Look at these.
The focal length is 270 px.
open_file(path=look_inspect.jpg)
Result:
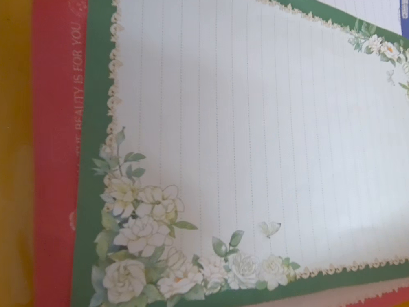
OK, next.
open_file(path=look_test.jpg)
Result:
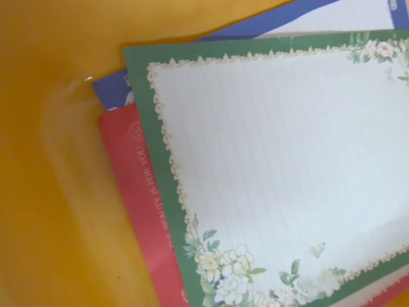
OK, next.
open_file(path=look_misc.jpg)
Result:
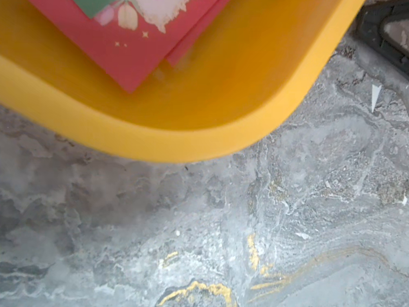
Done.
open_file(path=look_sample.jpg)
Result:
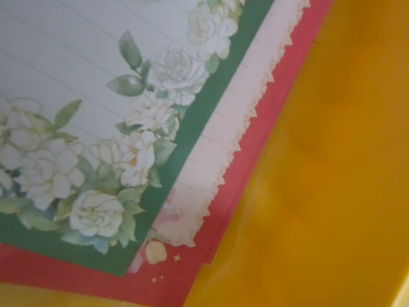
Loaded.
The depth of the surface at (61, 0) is 9cm.
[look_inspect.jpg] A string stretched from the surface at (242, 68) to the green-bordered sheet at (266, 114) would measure 3cm.
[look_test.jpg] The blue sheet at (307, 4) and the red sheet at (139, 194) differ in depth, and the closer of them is the red sheet.
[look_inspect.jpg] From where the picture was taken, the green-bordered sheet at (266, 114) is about 15cm away.
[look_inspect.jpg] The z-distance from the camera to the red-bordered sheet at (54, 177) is 12cm.
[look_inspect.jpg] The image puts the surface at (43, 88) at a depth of 13cm.
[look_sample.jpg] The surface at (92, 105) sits 10cm from the camera.
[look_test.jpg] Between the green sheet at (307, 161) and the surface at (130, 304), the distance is 13cm.
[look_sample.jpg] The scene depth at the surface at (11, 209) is 10cm.
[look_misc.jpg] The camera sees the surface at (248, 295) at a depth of 16cm.
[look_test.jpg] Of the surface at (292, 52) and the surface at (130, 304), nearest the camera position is the surface at (130, 304).
